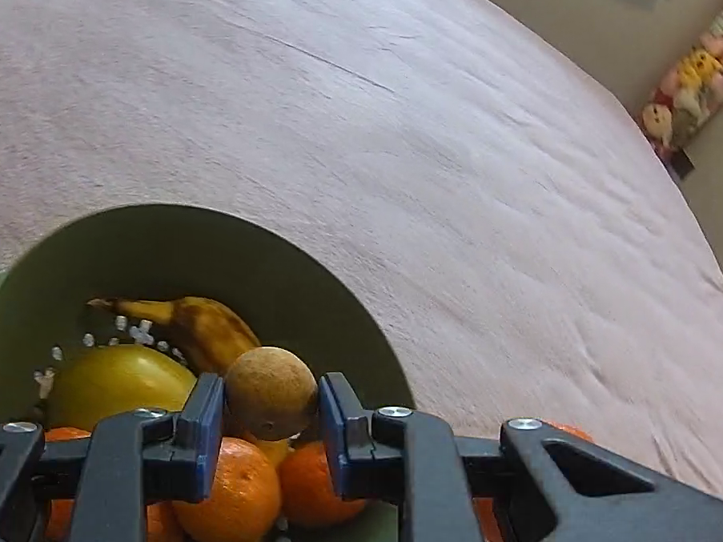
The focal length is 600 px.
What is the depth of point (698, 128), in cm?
212.5
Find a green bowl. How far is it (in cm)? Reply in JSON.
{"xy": [146, 240], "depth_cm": 28.7}
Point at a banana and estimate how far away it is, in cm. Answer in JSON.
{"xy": [194, 317], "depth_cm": 30.2}
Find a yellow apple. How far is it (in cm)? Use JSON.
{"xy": [114, 389], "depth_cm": 23.7}
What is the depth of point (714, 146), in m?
2.01
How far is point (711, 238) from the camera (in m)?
1.90
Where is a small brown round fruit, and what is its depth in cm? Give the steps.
Pixel: (271, 393)
Edge pixels: (270, 347), (270, 441)
Apparent size = 441 - 347 = 94 px
Real size ≈ 2.5 cm
Depth = focal length × real size / apparent size = 600 × 2.5 / 94 = 16.0 cm
